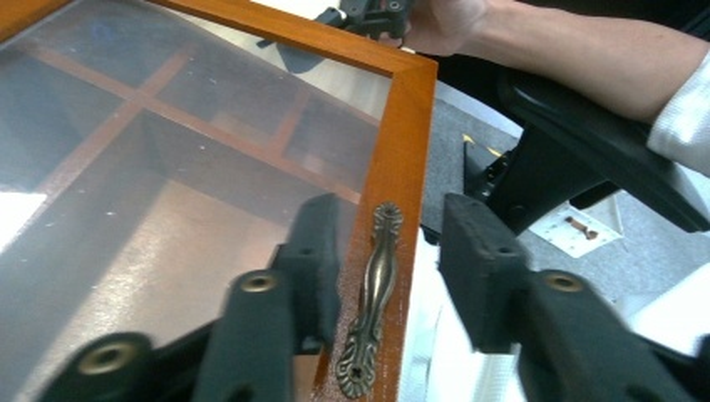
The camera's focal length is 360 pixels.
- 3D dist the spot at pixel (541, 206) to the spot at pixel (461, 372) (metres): 0.24
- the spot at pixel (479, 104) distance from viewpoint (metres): 1.63
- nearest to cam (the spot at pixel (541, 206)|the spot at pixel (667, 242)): spot at pixel (541, 206)
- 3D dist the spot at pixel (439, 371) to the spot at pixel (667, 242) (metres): 2.00
